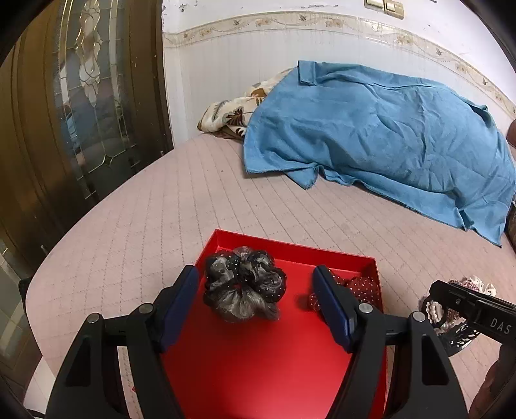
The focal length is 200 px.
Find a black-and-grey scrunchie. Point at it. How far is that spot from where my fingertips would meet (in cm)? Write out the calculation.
Where the fingertips would meet: at (255, 267), depth ≈ 13.1 cm
Black-and-grey scrunchie: at (245, 287), depth ≈ 20.4 cm
Forward = object depth - fingertip depth = 20.4 - 13.1 = 7.3 cm
Right of the fingertips ≈ -1.1 cm
Down from the fingertips ≈ 4.2 cm
Total distance = √(forward² + right² + down²) = √(7.3² + (-1.1)² + 4.2²) = 8.5 cm
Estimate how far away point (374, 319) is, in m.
0.062
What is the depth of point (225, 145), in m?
0.607
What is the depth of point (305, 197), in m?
0.416
